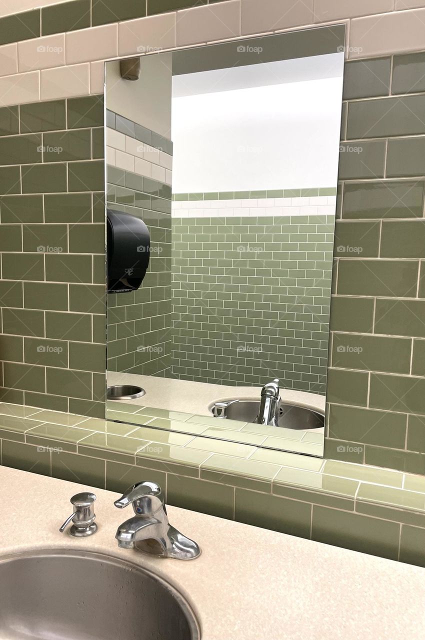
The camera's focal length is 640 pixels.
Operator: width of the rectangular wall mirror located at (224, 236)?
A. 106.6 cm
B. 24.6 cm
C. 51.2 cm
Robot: C. 51.2 cm
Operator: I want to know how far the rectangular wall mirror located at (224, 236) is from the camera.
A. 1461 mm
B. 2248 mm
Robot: A. 1461 mm
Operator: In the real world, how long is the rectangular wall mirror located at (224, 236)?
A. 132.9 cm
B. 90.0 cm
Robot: B. 90.0 cm
